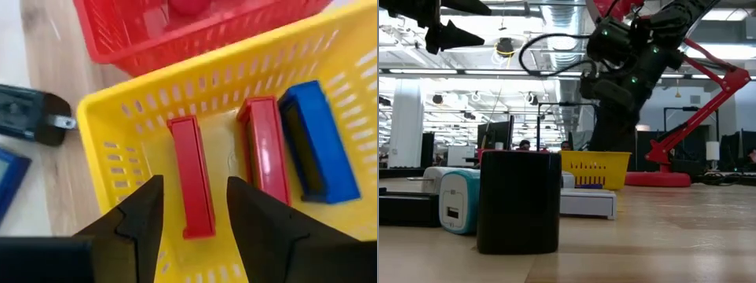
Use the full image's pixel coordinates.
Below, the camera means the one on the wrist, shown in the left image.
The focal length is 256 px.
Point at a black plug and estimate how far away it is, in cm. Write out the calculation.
Location: (24, 114)
Edge pixels: (24, 139), (36, 89)
Size in the image = sqrt((36 - 24)^2 + (139 - 89)^2) = 51 px
Physical size ≈ 3.0 cm
Depth = focal length * physical size / size in the image = 256 * 3.0 / 51 = 15.1 cm
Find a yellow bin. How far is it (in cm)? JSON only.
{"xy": [109, 134], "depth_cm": 13.2}
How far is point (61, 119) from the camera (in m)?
0.156
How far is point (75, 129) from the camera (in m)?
0.178
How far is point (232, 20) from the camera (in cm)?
12.3
